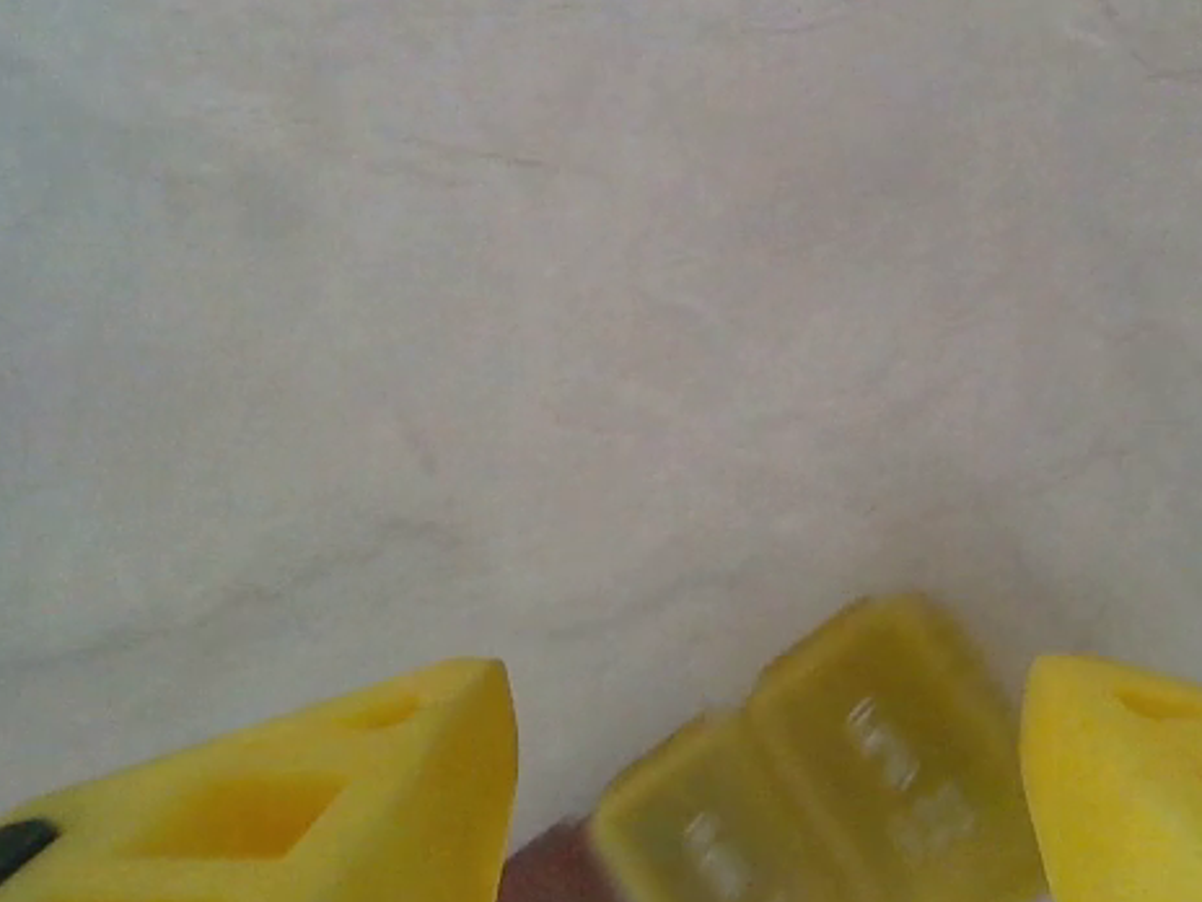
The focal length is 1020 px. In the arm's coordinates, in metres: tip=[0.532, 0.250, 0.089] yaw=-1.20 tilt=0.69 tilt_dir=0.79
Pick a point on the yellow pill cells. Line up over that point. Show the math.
Yellow pill cells: pixel (832, 804)
Going straight down, the gripper lands at: (878, 642)
Gap right in the picture ≈ -0.007 m
Gap up in the picture ≈ -0.021 m
Picture right, in the arm's axes = (cos(yaw), sin(yaw)) = (cos(-1.20), sin(-1.20)) = (0.362, -0.932)
Picture up, in the arm's axes = (-sin(yaw), cos(yaw)) = (0.932, 0.362)
Move = gap right × picture right + gap up × picture up = -0.007 × (0.362, -0.932) + (-0.021) × (0.932, 0.362) = (-0.022, -0.001) m
New position = tip + move = (0.532, 0.250) + (-0.022, -0.001) = (0.510, 0.249) m
Distance to move = √((-0.022)² + (-0.001)²) = 0.022 m
Lined up already (within 0.02 m)? 0.022 ≥ 0.02, so no
